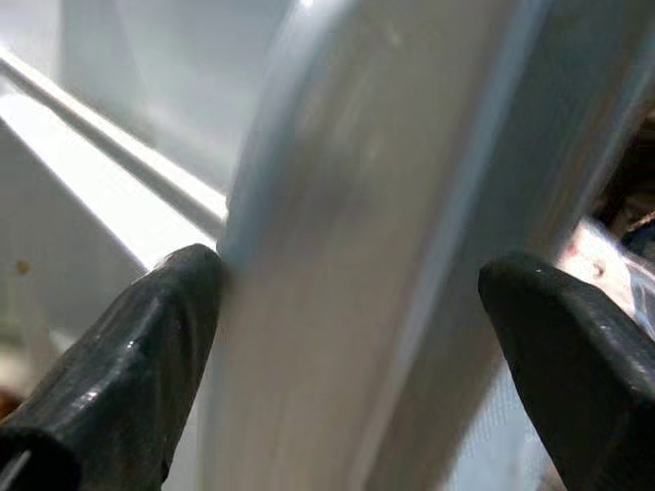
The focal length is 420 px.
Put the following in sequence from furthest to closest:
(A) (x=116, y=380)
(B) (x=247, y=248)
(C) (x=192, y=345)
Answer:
(B) (x=247, y=248) > (C) (x=192, y=345) > (A) (x=116, y=380)

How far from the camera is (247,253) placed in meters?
0.11

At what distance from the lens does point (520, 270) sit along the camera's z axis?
87mm

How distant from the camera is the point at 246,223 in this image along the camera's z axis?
0.10m

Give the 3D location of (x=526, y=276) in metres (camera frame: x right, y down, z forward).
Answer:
(0.041, 0.007, 0.083)

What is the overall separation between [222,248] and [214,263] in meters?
0.01

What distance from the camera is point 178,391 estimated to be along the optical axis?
73 mm

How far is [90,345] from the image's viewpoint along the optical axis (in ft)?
0.20

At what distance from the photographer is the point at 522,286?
0.276 feet

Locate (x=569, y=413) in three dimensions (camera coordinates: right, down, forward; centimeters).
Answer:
(4.1, 3.0, 7.0)

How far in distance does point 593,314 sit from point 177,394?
0.234ft

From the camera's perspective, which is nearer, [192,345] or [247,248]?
[192,345]

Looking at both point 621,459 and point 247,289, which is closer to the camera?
point 621,459

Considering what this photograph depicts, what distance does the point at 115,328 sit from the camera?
0.210 feet

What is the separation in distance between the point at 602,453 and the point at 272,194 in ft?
0.27

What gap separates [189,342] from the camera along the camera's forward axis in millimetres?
78

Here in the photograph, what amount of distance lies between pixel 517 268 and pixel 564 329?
20 mm

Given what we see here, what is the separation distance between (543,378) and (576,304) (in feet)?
0.06

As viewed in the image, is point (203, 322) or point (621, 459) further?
point (203, 322)

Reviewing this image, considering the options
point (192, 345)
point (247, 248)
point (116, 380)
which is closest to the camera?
point (116, 380)

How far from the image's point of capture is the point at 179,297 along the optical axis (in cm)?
7.4

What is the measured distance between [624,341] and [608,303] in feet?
0.03

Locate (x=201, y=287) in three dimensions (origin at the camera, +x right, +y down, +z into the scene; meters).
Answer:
(-0.026, 0.010, 0.086)
